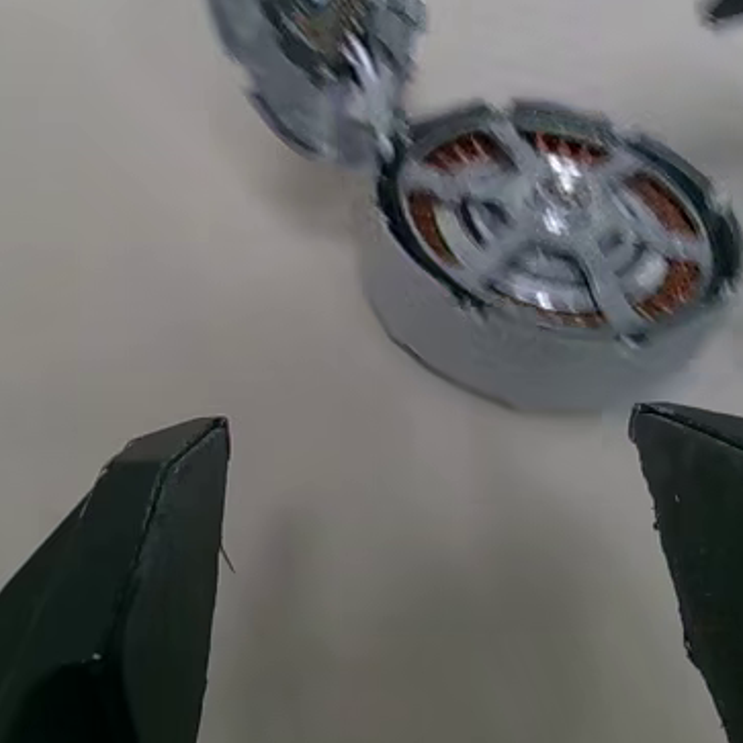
For the longest reach from an image edge to the silver-grey round motor housing, should the arm enter from the right or left edge?

Left

On a centred gripper, which side is a bumper pad against the silver-grey round motor housing least needed, left or right?

Left

